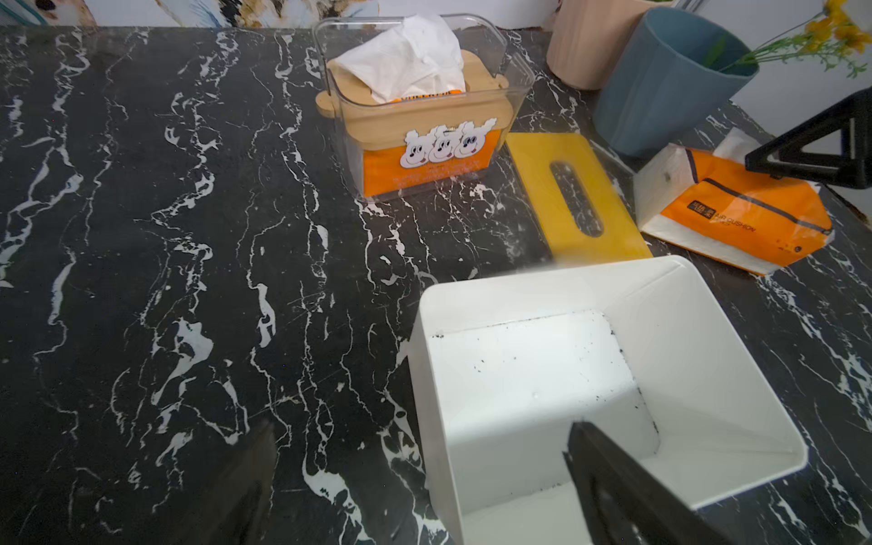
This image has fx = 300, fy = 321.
Sideways adjustment for the open-topped white tissue box at (707, 378)?
200 mm to the right
How far is the open-topped white tissue box at (707, 378) in front of your fingers, counting only the direction they point?
Roughly 97 mm
